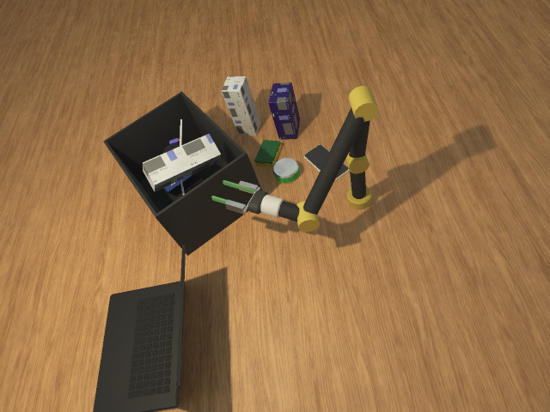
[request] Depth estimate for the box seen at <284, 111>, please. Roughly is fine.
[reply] 1.3 metres
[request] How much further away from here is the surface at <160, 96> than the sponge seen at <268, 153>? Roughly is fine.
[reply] 0.4 metres
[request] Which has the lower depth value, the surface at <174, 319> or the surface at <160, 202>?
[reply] the surface at <174, 319>
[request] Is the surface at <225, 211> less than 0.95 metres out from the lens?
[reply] no
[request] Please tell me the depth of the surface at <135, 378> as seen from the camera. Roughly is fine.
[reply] 1.0 metres
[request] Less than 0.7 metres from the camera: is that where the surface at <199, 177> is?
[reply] no
